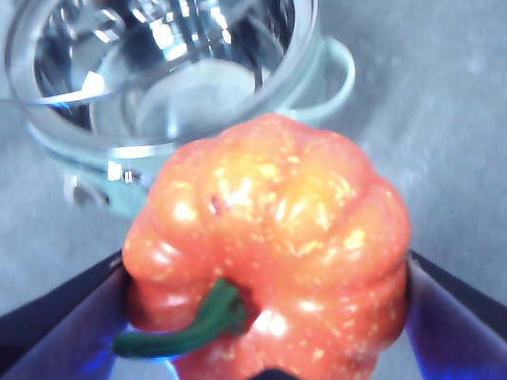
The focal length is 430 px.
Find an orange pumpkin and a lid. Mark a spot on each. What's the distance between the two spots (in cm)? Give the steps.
Orange pumpkin: at (272, 262), depth ≈ 9.3 cm
Lid: at (115, 32), depth ≈ 42.6 cm
Gap in the image plane ≈ 21.7 cm
Depth gap = 42.6 - 9.3 = 33.3 cm
Distance = √(gap in the image plane² + depth gap²) = √(21.7² + 33.3²) = 39.7 cm
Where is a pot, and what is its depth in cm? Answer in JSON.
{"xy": [240, 88], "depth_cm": 42.3}
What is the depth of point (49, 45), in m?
0.369
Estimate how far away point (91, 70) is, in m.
0.420
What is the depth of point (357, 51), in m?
0.461
